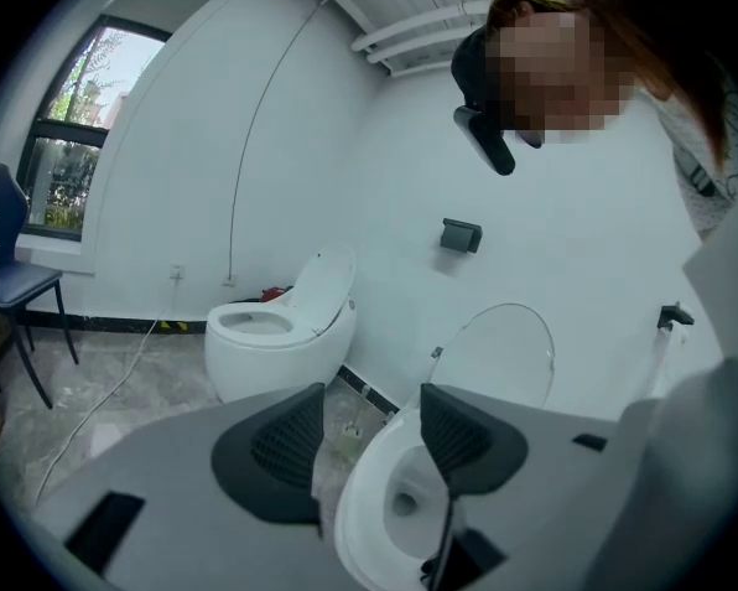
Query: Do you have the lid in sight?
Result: yep
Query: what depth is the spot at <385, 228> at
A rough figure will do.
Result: around 109 cm
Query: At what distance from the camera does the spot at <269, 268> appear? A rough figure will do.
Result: around 124 cm
